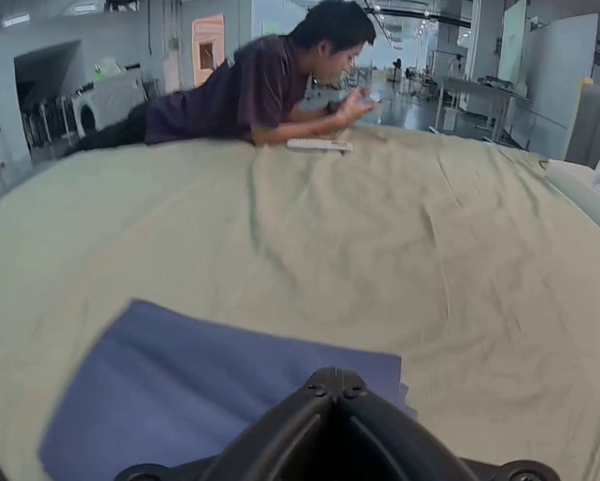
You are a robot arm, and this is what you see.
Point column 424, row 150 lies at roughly 26.0 inches from the camera.
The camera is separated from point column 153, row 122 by 31.3 inches.
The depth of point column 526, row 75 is 99.0 inches.
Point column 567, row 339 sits 7.1 inches from the camera.
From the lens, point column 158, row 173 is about 21.7 inches away.
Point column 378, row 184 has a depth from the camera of 18.4 inches.
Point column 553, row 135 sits 76.5 inches from the camera.
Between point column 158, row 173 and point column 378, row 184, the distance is 18.0 inches.
